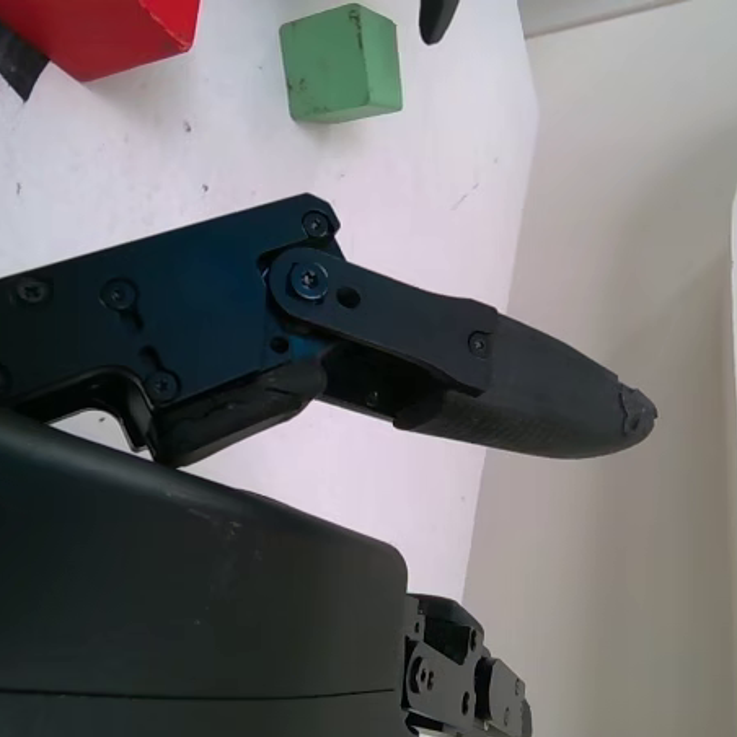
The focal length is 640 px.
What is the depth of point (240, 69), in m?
0.311
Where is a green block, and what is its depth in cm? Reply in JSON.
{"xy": [341, 64], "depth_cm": 33.1}
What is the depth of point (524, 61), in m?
0.872
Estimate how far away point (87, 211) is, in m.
0.232
